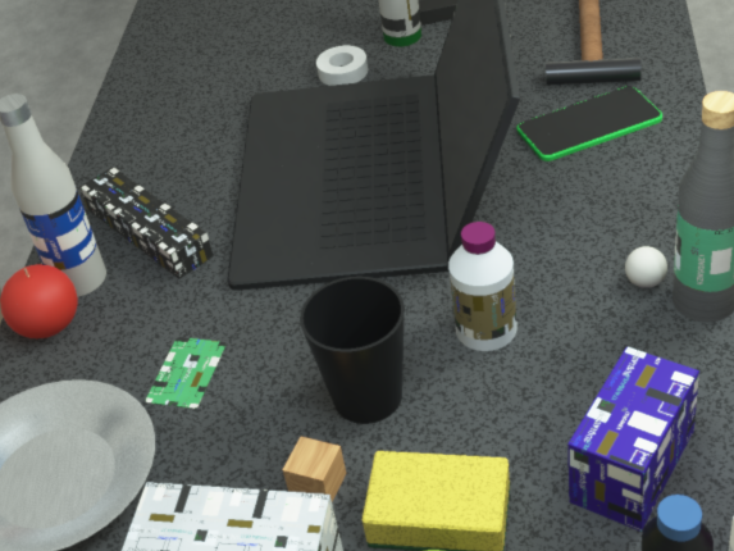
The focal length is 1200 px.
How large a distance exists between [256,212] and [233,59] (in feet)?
1.11

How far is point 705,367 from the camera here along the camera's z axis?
3.580 ft

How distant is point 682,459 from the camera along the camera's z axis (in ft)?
3.35

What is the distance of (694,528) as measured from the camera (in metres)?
0.84

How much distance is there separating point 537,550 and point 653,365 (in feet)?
0.59

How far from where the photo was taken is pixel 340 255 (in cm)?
124.5

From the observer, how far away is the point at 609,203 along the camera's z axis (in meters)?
1.27

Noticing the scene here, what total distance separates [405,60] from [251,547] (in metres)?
0.79

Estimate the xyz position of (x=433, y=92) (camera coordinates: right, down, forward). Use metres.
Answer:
(0.080, -0.220, 1.437)

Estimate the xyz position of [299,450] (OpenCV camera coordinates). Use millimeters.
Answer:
(-58, 150, 1031)

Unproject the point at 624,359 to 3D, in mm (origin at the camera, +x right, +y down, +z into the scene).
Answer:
(215, 70, 1006)

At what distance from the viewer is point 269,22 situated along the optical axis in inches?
64.14

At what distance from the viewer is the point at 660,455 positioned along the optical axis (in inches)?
37.53

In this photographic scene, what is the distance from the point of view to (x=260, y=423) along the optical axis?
1108 mm

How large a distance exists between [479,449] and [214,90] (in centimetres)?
67.6

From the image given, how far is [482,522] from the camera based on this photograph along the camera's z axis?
3.134 ft

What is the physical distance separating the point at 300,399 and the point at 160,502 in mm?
214

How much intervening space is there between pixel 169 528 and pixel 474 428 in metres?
0.29
